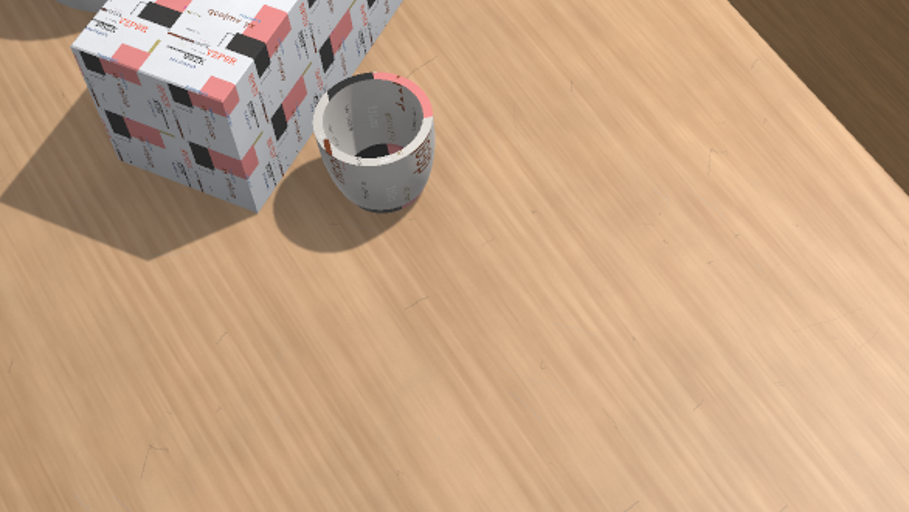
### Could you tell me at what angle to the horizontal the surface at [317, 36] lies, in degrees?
90

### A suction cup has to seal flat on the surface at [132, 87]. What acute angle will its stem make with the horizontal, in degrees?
0

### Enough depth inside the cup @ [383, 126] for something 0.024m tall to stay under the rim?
yes

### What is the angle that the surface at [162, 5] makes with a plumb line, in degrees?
90

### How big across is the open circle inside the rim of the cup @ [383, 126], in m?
0.051

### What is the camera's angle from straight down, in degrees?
34

